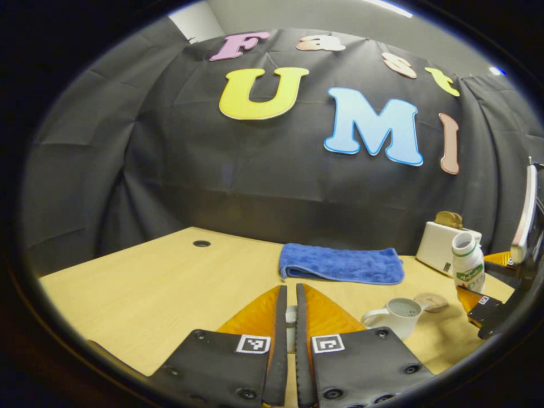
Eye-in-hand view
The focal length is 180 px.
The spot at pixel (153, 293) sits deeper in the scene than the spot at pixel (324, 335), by 0.146 m.
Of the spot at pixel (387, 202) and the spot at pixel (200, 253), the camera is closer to the spot at pixel (200, 253).
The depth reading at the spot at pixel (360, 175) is 0.492 m.
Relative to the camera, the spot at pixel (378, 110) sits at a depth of 0.468 m.
